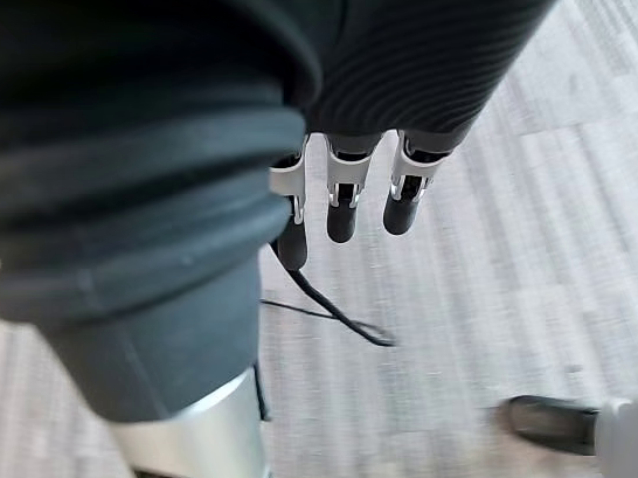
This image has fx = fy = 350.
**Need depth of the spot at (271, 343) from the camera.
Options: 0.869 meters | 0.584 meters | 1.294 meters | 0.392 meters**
0.584 meters

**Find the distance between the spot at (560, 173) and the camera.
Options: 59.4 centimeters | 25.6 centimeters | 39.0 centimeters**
59.4 centimeters

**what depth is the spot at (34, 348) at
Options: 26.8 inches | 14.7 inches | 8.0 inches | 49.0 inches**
26.8 inches

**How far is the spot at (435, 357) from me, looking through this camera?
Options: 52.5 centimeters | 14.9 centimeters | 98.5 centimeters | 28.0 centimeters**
52.5 centimeters

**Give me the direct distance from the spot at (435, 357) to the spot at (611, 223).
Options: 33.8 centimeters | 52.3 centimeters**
33.8 centimeters

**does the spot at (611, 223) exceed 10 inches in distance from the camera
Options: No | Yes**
Yes

